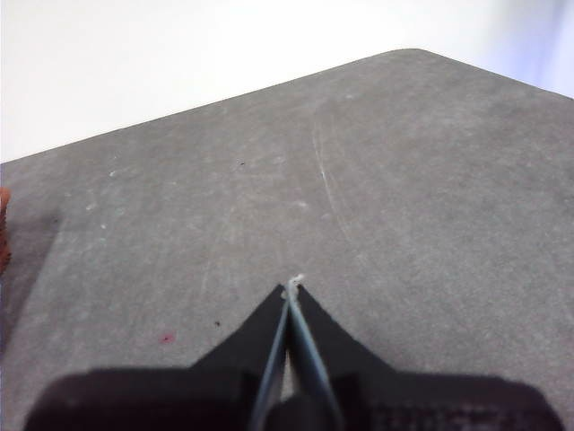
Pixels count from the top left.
What distance is the surface at (445, 145) from the camera at? I need it in centimeters. Number only. -> 43.3
Is the surface at (294, 46) farther from the camera than the surface at (319, 316), or is it the other way around? -> surface at (294, 46)
Which is closer to where the photo was taken from, the surface at (322, 223) or the surface at (17, 127)? -> surface at (322, 223)
Looking at this photo, what's the depth of the surface at (96, 52)? I need it in centimeters. Number only. -> 62.9
Less than 40cm between the lens and the surface at (392, 315)? Reply YES or NO. -> YES
What's the straight distance from the surface at (322, 223) over to the surface at (445, 145)? I need it in centimeters. Number only. -> 17.2
